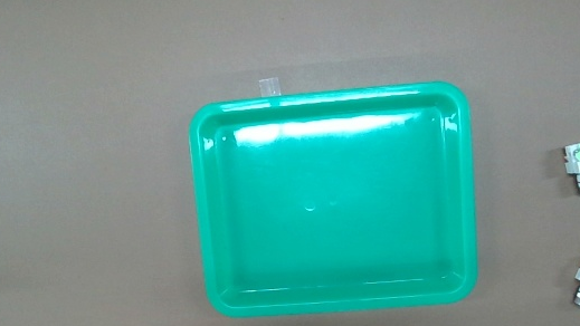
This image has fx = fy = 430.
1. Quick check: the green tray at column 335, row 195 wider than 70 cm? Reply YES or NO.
NO
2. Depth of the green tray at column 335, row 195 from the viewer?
53.9 cm
